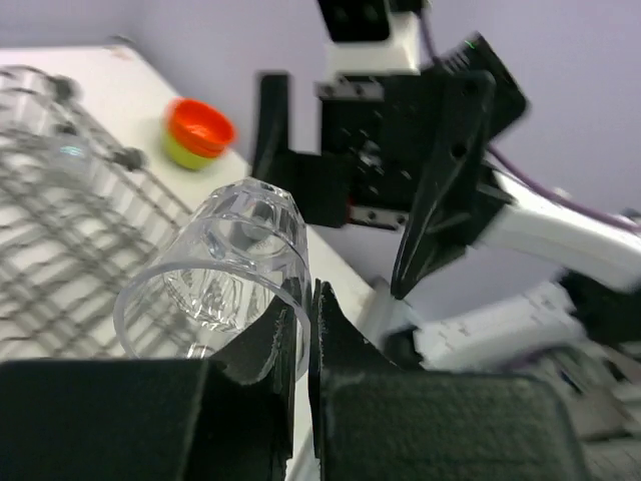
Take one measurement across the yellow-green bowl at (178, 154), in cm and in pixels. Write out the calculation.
Real span: about 7.6 cm
Edge pixels: (164, 143), (207, 165)
Span in the image = sqrt((207 - 164)^2 + (165 - 143)^2) = 48 px
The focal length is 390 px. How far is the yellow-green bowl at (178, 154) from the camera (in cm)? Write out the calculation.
Distance = focal length * real span / span in the image = 390 * 7.6 / 48 = 61.8 cm
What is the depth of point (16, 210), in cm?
44.3
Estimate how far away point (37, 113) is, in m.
0.537
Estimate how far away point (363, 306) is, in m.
0.781
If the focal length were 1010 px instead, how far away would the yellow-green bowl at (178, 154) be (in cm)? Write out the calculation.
Distance = focal length * real span / span in the image = 1010 * 7.6 / 48 = 159.9 cm
